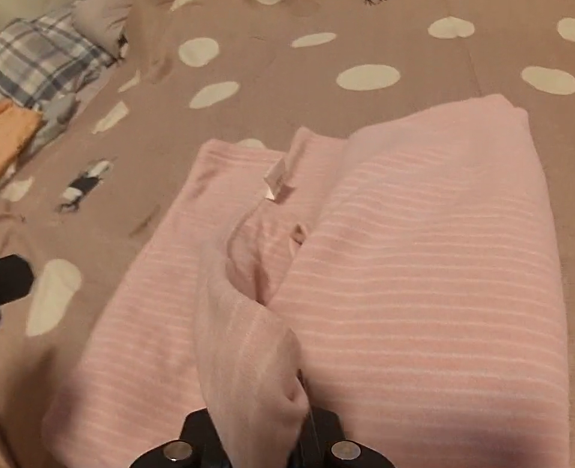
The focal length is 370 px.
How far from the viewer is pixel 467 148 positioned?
178 mm

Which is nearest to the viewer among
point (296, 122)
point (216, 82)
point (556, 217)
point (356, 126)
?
point (556, 217)

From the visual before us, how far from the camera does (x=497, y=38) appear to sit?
1.267 feet

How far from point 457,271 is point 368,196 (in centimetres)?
5.7

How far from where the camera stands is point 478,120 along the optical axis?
0.194 m

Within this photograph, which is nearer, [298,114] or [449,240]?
[449,240]

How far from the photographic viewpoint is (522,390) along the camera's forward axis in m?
0.092

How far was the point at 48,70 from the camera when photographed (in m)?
0.746

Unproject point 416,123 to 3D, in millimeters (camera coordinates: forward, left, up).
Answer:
(204, -76, 67)

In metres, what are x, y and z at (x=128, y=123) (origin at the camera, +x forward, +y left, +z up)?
(0.481, 0.223, 0.164)

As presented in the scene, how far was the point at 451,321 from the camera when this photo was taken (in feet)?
0.387

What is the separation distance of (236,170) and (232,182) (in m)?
0.015

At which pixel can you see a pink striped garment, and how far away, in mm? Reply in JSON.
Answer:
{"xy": [418, 289], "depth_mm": 131}

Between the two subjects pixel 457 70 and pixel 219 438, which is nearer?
pixel 219 438

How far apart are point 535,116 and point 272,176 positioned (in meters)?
0.240

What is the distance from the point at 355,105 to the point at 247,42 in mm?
330

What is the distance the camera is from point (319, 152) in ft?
0.762

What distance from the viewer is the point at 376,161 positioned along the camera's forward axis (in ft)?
0.607
